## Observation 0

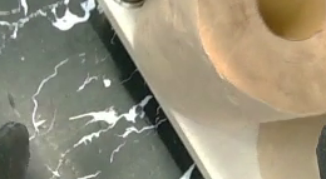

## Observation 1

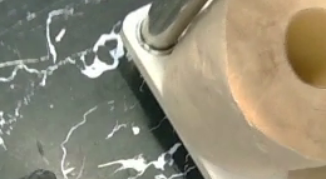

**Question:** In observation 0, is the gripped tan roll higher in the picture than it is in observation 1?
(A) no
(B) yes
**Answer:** (B)

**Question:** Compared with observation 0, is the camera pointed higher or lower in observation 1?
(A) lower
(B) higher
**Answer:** (B)

